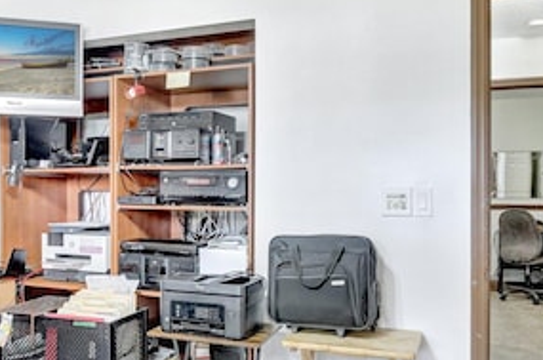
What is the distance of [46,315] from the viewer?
2.71m

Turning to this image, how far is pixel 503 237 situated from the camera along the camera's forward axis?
7674 mm

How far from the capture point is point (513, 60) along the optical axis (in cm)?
532

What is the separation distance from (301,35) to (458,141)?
2.84 ft

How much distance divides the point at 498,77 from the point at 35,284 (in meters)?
4.08

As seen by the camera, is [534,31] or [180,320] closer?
[180,320]

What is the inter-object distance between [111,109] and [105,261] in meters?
0.83

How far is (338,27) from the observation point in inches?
115

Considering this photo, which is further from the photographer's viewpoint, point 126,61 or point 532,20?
point 532,20

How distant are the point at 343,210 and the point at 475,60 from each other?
0.84 m

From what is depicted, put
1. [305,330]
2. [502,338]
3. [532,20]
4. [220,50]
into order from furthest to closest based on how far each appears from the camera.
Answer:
[502,338], [532,20], [220,50], [305,330]

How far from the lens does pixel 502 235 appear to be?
7.67 m

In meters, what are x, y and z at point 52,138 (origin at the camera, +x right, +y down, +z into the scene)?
(-1.32, -0.25, 3.53)

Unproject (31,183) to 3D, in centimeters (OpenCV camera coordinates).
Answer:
(-151, 2, 365)

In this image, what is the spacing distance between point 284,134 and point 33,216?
1.76m

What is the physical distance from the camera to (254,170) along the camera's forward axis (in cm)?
300

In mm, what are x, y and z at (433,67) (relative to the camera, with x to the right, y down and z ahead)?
(685, -481, 2783)

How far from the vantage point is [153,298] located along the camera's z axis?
3180mm

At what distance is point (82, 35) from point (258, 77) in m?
1.06

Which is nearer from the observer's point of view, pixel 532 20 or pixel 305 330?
pixel 305 330

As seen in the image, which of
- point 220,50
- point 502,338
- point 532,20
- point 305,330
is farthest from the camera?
point 502,338

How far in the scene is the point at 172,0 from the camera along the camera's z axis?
3.22m

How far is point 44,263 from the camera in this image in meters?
3.33
